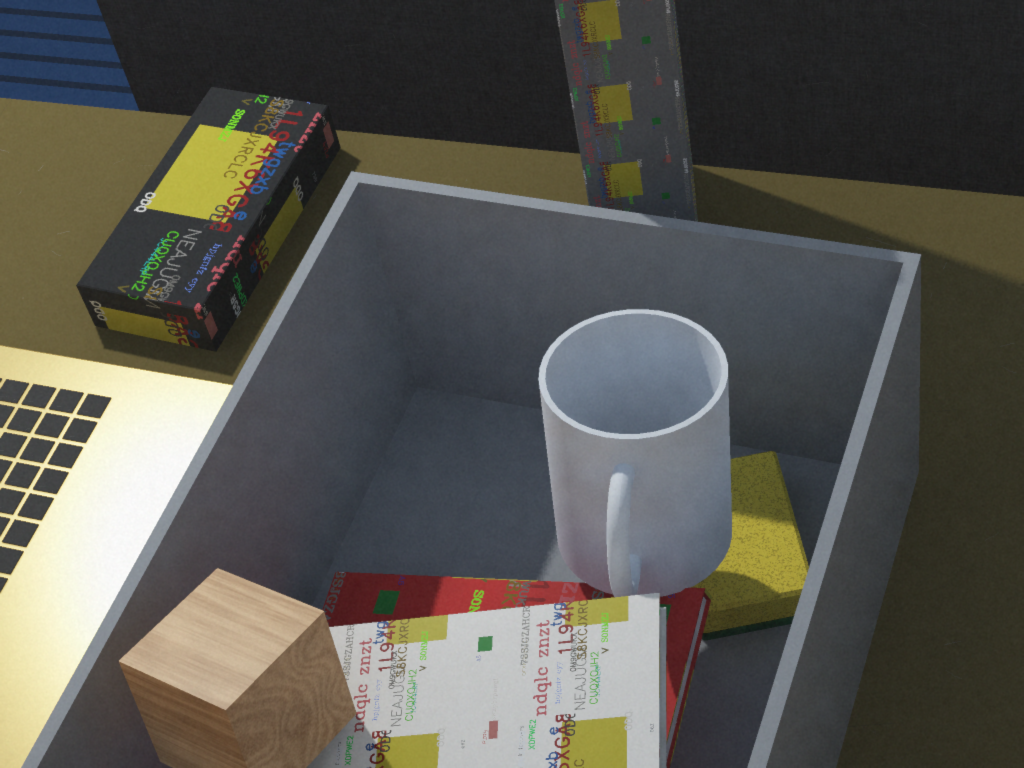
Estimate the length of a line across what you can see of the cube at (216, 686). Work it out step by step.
True span ~ 9.0 cm
Edge pixels: (142, 717), (332, 638)
Apparent span = sqrt((332 - 142)**2 + (717 - 638)**2) = 206 px
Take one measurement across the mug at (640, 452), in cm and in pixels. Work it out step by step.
True span ~ 8.3 cm
Edge pixels: (547, 455), (729, 450)
Apparent span = sqrt((729 - 547)**2 + (455 - 450)**2) = 182 px
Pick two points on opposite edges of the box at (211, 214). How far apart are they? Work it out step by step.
True span ~ 9.6 cm
Edge pixels: (150, 177), (275, 254)
Apparent span = sqrt((275 - 150)**2 + (254 - 177)**2) = 147 px
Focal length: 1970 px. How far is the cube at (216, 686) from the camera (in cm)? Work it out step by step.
Depth = focal length * true span / apparent span = 1970 * 9.0 / 206 = 86.1 cm
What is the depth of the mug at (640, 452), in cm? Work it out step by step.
Depth = focal length * true span / apparent span = 1970 * 8.3 / 182 = 89.8 cm
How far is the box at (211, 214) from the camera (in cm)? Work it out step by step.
Depth = focal length * true span / apparent span = 1970 * 9.6 / 147 = 128.7 cm
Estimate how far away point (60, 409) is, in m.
1.173
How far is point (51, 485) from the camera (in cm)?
113.5
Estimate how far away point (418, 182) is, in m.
1.023
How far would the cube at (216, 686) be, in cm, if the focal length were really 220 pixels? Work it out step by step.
Depth = focal length * true span / apparent span = 220 * 9.0 / 206 = 9.6 cm
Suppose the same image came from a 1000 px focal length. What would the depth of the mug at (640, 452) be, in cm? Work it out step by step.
Depth = focal length * true span / apparent span = 1000 * 8.3 / 182 = 45.6 cm
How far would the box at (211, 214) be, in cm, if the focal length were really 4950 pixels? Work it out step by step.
Depth = focal length * true span / apparent span = 4950 * 9.6 / 147 = 323.3 cm
